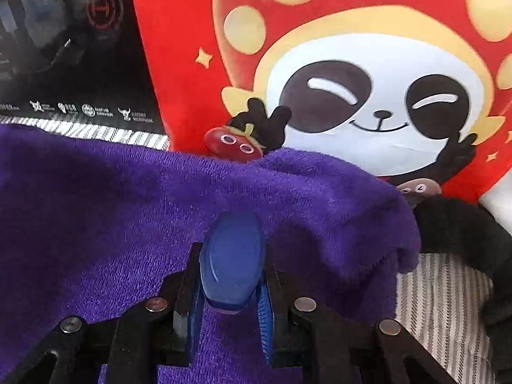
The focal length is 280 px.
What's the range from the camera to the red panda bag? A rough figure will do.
7 cm.
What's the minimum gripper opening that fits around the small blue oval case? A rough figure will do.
2 cm.
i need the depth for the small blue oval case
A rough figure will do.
9 cm.
